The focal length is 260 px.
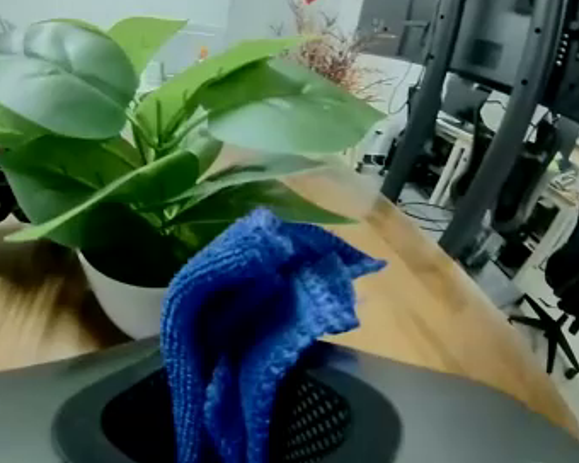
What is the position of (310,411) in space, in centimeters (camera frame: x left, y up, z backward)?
(-0.9, -6.0, -7.9)

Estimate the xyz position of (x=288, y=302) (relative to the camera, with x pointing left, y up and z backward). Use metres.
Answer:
(0.000, -0.023, -0.083)

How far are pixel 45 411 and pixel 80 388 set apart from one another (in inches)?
0.49

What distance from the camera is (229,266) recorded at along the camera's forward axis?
2.81 inches

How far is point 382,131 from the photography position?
2622 mm

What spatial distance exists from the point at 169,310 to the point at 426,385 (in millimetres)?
78

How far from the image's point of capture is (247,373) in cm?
8.2

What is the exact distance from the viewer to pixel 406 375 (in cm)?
7.4

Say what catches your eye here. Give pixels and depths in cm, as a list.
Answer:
- blue cloth (251,319): 8.7 cm

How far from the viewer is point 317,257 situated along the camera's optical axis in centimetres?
8.7

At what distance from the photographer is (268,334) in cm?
8.3

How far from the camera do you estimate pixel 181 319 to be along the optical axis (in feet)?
0.23

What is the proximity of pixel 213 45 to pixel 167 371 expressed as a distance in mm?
1093

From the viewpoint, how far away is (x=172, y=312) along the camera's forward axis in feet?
0.23
